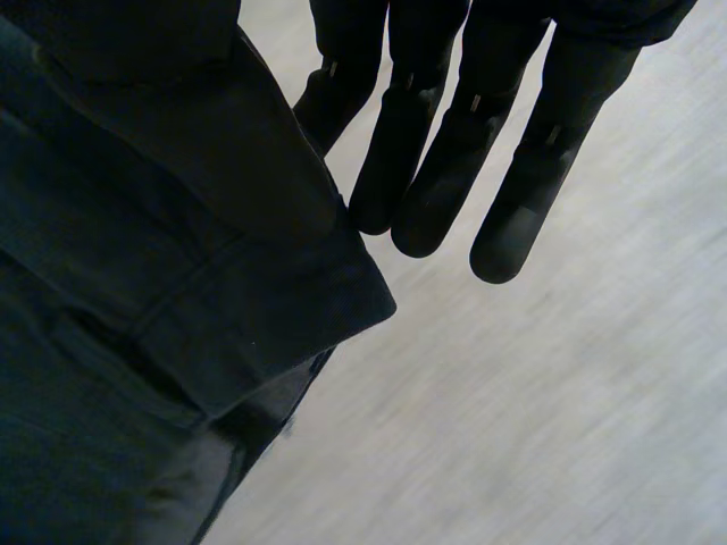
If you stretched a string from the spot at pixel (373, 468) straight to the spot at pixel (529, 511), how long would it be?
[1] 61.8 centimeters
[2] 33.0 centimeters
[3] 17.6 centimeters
[3] 17.6 centimeters
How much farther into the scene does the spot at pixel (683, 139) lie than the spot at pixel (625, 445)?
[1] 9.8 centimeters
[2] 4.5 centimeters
[1] 9.8 centimeters
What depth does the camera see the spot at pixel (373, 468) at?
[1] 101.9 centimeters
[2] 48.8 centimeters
[2] 48.8 centimeters
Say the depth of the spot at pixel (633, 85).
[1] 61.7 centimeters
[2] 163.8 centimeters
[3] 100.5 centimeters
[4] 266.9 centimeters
[1] 61.7 centimeters
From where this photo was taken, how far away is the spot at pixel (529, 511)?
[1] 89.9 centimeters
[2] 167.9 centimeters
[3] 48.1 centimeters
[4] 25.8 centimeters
[3] 48.1 centimeters
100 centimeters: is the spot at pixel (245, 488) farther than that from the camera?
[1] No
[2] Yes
[1] No
